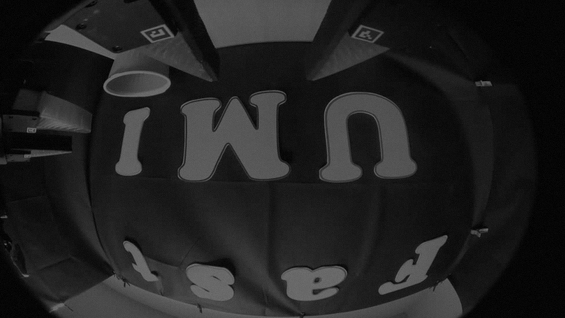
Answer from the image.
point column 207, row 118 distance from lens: 49.1 cm
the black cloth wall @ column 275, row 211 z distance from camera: 47.0 cm
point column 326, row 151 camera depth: 48.3 cm
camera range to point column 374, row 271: 45.9 cm
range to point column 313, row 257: 46.7 cm
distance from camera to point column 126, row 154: 48.7 cm
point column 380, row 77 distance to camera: 49.0 cm
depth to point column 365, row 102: 47.9 cm
